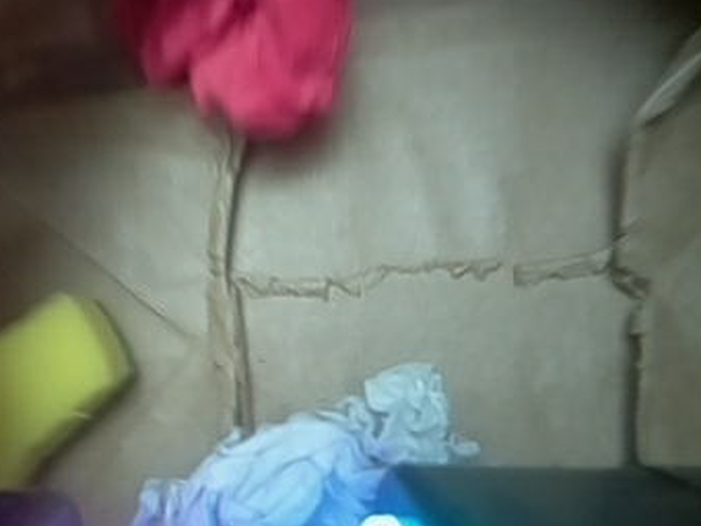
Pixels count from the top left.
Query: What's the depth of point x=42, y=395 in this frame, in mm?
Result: 159 millimeters
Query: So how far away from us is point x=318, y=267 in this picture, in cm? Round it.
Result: 19 centimeters
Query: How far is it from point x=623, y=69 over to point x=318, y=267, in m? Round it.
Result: 0.10 meters
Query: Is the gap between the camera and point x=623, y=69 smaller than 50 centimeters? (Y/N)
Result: Y
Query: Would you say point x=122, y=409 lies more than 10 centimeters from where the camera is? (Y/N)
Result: Y
